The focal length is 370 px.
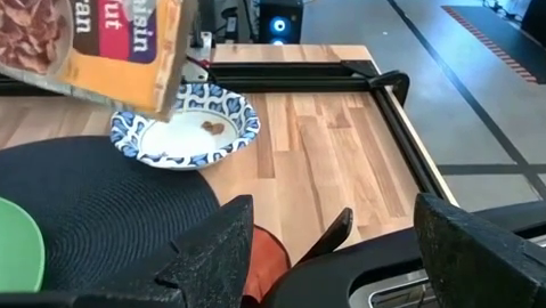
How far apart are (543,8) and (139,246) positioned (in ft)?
12.230

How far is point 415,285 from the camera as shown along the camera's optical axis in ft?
0.664

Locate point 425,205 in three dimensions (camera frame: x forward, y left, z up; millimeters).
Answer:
(94, -40, -14)

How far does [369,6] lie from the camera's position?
3.401 meters

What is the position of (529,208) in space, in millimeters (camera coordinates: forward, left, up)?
(215, -158, -34)

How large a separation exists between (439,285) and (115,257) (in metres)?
0.371

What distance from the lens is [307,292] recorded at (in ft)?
0.625

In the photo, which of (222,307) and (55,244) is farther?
(55,244)

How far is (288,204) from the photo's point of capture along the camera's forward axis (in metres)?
0.453

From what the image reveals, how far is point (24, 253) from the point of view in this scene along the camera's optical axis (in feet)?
1.194

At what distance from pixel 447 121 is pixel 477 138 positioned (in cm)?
19.0

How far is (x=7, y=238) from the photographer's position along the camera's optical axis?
380 mm

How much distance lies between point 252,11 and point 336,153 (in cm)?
157.1

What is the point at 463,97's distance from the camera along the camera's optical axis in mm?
2233

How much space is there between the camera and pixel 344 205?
45.2 centimetres

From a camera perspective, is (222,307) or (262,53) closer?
(222,307)

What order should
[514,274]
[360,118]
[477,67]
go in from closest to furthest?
1. [514,274]
2. [360,118]
3. [477,67]

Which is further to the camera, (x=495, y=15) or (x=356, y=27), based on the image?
(x=495, y=15)

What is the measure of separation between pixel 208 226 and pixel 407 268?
0.513ft

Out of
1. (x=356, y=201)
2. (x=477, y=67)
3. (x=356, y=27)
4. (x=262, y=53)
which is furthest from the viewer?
(x=356, y=27)

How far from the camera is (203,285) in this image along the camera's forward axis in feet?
0.227

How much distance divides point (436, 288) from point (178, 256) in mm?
63

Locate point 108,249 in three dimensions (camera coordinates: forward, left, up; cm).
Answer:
(40.0, 16.8, -9.8)
